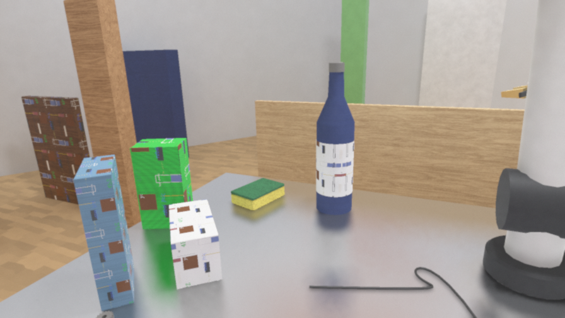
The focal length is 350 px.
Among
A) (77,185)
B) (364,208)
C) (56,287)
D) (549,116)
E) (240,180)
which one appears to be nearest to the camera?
(77,185)

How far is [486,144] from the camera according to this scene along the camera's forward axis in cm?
88.8

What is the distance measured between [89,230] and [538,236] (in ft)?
1.90

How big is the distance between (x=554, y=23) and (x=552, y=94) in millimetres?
90

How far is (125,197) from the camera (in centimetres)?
186.6

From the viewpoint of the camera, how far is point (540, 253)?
0.47 meters

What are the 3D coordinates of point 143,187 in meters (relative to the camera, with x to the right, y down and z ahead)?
(-0.260, 0.052, 0.647)

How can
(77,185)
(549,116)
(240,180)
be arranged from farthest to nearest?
(240,180), (549,116), (77,185)

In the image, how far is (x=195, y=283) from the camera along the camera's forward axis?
19.87 inches

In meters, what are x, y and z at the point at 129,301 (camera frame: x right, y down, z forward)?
(-0.207, 0.194, 0.470)

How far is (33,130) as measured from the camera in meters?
2.33

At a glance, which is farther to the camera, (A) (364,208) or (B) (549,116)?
(A) (364,208)

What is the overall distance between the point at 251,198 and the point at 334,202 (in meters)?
0.17

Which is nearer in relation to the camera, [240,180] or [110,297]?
[110,297]

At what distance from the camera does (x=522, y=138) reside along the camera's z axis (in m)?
0.48

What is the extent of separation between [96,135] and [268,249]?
62.14 inches

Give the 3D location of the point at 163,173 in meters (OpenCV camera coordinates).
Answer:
(-0.220, 0.027, 0.641)

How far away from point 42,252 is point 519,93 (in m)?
2.12

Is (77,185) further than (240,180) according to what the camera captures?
No

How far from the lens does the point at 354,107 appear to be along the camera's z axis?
1.00 metres

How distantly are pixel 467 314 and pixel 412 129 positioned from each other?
1.953ft

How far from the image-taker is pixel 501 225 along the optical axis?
48.4 cm

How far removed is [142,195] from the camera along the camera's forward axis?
652 mm
